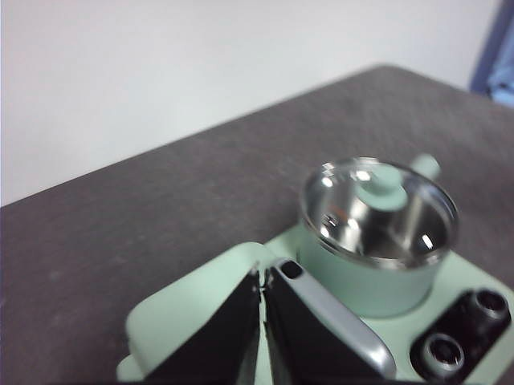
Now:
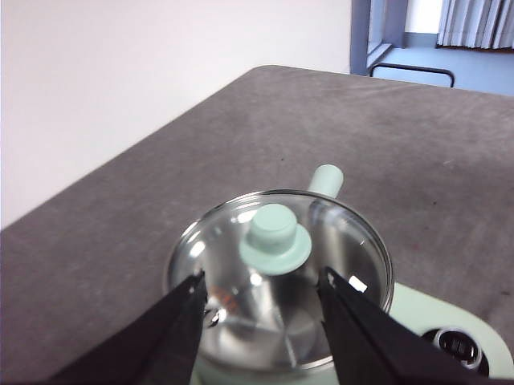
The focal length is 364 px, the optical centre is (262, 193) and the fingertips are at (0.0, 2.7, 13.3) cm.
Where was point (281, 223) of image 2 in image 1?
[391, 178]
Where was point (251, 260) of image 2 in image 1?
[363, 196]
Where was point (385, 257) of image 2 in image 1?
[457, 224]
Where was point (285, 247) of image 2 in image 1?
[389, 194]
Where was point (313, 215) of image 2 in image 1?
[409, 186]
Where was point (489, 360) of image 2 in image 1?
[512, 319]
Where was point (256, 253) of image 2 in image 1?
[367, 193]
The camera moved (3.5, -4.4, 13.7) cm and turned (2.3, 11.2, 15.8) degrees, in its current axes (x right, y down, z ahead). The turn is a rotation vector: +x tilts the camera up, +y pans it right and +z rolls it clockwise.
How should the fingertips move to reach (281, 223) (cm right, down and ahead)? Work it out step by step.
In image 1: (391, 178)
Lens distortion: small
Without the rotation = (391, 178) rotated by (-2.3, -11.2, -15.8) degrees = (309, 169)
Shift in y = 169 - 223 = -54 px
Pixels from centre = 169 - 193 = -24 px
Depth = (focal length * move down - pixels from centre * move ahead) / shift = (364 * (-4.4) - (-24) * 13.7) / (-54) = (-1601.6 - (-328.8)) / (-54) = -1272.8 / (-54) = 23.6 cm
Right of the camera = (x - centre x) * depth / focal length = (281 - 262) * 23.6 / 364 = 1.2 cm
Down from the camera = (y - centre y) * depth / focal length = (223 - 193) * 23.6 / 364 = 1.9 cm
Offset = (right, down, depth) - fingertips = (1.2, 1.9, 23.6) - (0.0, 2.7, 13.3) = (1.2, -0.8, 10.3) cm
If I closed now, would that point be between the fingertips? no
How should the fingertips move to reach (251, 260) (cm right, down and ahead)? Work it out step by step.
In image 1: (363, 196)
Lens distortion: small
Without the rotation = (363, 196) rotated by (-2.3, -11.2, -15.8) degrees = (289, 193)
Shift in y = 193 - 260 = -67 px
Pixels from centre = 193 - 193 = 0 px
Depth = (focal length * move down - pixels from centre * move ahead) / shift = (364 * (-4.4) - 0 * 13.7) / (-67) = (-1601.6 - 0) / (-67) = -1601.6 / (-67) = 23.9 cm
Right of the camera = (x - centre x) * depth / focal length = (251 - 262) * 23.9 / 364 = -0.7 cm
Down from the camera = (y - centre y) * depth / focal length = (260 - 193) * 23.9 / 364 = 4.4 cm
Offset = (right, down, depth) - fingertips = (-0.7, 4.4, 23.9) - (0.0, 2.7, 13.3) = (-0.7, 1.7, 10.6) cm
If I closed now, would that point be between the fingertips? no
